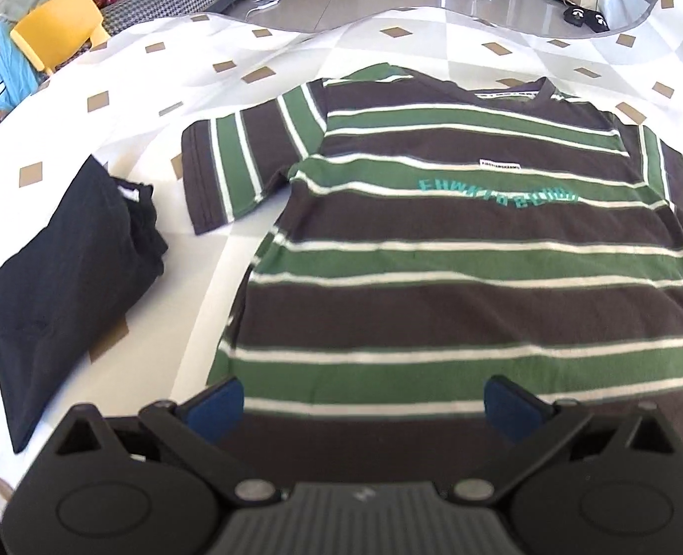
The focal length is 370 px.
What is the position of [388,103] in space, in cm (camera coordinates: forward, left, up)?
(34.8, -4.6, 17.9)

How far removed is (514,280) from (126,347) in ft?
0.936

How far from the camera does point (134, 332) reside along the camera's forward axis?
0.248m

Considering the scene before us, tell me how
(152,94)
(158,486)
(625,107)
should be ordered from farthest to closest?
(152,94)
(625,107)
(158,486)

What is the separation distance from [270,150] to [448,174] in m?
0.165

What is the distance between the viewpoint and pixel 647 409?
0.229 ft

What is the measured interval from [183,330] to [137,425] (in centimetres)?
17.2

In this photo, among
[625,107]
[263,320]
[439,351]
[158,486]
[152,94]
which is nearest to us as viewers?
[158,486]

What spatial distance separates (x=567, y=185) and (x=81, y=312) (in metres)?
0.421

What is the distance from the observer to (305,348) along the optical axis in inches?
8.76

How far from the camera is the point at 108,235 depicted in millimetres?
264

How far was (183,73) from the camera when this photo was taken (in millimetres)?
594

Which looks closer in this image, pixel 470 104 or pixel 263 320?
pixel 263 320

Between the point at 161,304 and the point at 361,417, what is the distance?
0.171 m

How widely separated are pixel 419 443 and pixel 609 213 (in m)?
0.255

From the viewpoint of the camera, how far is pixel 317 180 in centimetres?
28.6

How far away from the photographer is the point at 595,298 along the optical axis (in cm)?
22.0

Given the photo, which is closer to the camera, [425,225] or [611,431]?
[611,431]

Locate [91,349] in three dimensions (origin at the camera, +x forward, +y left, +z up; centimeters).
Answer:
(24.3, 20.1, -5.5)

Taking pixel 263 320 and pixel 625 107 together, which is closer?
pixel 263 320

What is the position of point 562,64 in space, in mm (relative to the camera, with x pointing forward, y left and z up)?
(503, -393, 396)

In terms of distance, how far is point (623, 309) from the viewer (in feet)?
0.695

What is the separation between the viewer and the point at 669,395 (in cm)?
17.3
